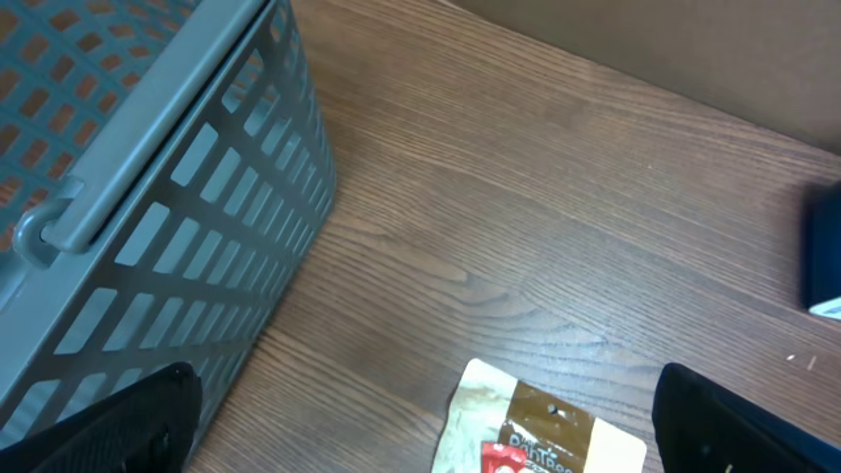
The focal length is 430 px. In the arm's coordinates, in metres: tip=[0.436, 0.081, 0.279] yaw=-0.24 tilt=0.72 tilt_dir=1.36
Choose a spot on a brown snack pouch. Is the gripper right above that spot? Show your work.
Brown snack pouch: pixel (545, 427)
Where the gripper would land: (427, 363)
Offset right in the picture ≈ 0.096 m
Offset up in the picture ≈ -0.049 m
Picture right, in the arm's axes = (cos(yaw), sin(yaw)) = (cos(-0.24), sin(-0.24)) = (0.971, -0.238)
Picture up, in the arm's axes = (-sin(yaw), cos(yaw)) = (0.238, 0.971)
Move = offset right × picture right + offset up × picture up = 0.096 × (0.971, -0.238) + (-0.049) × (0.238, 0.971) = (0.082, -0.070) m
Target = tip + move = (0.436, 0.081) + (0.082, -0.070) = (0.518, 0.011) m
Distance to move = √(0.082² + (-0.070)²) = 0.108 m
Lined up (within 0.02 m)? 0.108 ≥ 0.02, so no
